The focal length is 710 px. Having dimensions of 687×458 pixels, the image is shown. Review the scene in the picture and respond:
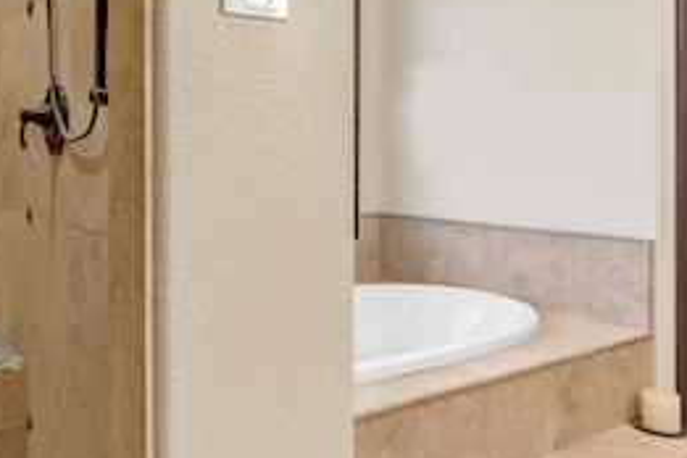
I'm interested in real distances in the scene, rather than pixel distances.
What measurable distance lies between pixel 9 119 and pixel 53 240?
524mm

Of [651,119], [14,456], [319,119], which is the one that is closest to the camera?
[319,119]

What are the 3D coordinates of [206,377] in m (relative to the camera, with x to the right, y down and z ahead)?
(-0.20, 0.20, 0.99)

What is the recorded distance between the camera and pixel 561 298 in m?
2.94

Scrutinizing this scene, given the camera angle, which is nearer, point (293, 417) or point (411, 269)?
point (293, 417)

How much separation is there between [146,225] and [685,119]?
2290 mm

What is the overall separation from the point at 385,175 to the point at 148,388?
8.51 feet

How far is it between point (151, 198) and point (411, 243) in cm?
254

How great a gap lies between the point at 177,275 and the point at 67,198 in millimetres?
674

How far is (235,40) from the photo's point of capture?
0.97 m

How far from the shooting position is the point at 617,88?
9.02 feet

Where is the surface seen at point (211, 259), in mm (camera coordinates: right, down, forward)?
(-188, 40, 974)

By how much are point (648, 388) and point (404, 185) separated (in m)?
1.22

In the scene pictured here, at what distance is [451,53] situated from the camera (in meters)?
3.16

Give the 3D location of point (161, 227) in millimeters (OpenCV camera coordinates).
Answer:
(-248, -3, 925)

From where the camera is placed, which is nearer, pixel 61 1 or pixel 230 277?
pixel 230 277

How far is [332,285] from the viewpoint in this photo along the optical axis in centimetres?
112

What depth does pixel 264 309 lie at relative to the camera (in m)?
1.04

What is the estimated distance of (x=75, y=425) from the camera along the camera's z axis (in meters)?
1.49

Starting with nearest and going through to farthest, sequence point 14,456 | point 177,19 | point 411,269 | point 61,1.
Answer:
1. point 177,19
2. point 61,1
3. point 14,456
4. point 411,269

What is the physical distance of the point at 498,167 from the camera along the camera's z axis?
121 inches

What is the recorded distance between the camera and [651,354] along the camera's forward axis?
275 cm
